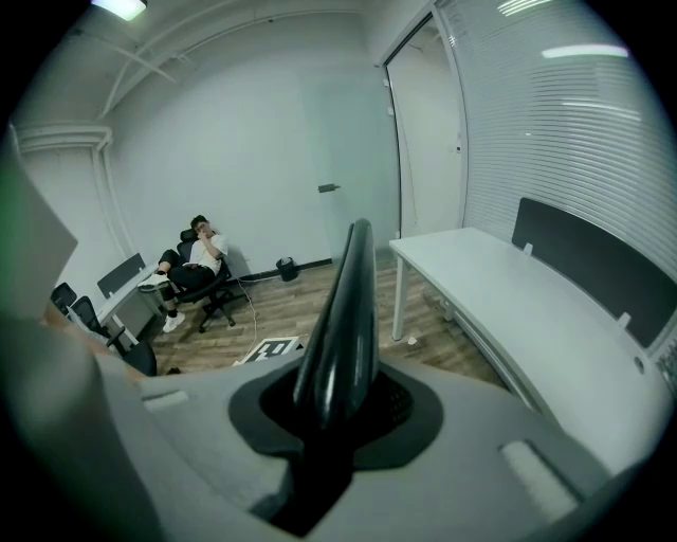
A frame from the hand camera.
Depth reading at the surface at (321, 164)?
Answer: 1.43 m.
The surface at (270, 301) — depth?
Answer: 1.70 m.
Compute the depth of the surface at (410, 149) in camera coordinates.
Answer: 1.63 m.
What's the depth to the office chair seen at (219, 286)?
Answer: 1.35 m.
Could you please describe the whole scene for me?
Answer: A wide fisheye view shows an office room with white walls, a wood-look floor and a glass panel beside a doorway. Someone in a white top and dark trousers is leaning back in a black office chair on the left, and a long white desk with a dark divider stands on the right. A dark gripper-like part points into the room from the bottom of the view.
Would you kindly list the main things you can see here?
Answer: Person, office chairs, white desks, dark dividers, bin, blinds, black-and-white marker board
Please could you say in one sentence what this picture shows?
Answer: It shows a fisheye view of an office where a person is reclining in a chair, with desks on both sides and a dark gripper-like part in the foreground.
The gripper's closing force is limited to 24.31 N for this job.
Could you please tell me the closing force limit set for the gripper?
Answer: The closing force limit is 24.31 N.
